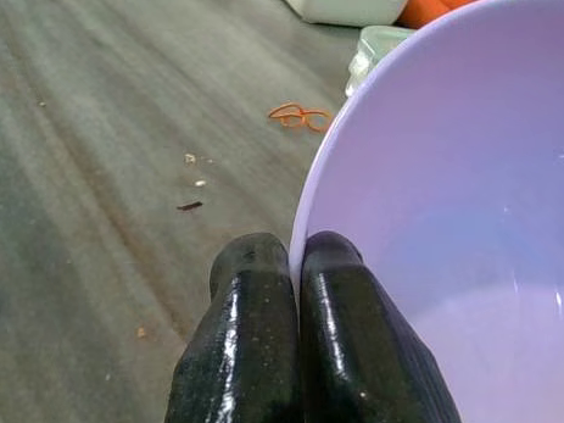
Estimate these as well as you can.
**I'd like the distance from the camera to the point at 111,267. Measure in cm. No need to be exact. Tell me briefly.**
Somewhere near 17 cm.

**I'd like the distance from the camera to the point at 485,115. Measure in cm. No need to be exact. Tell me briefly.**
Somewhere near 12 cm.

**I'd like the distance from the camera to the bowl seen at 498,256. Measure in cm. No need to be exact. Tell me briefly.**
Somewhere near 14 cm.

**I'd like the distance from the camera to the point at 560,321. Measure in cm. No need to be exact. Tell me briefly.**
Somewhere near 14 cm.

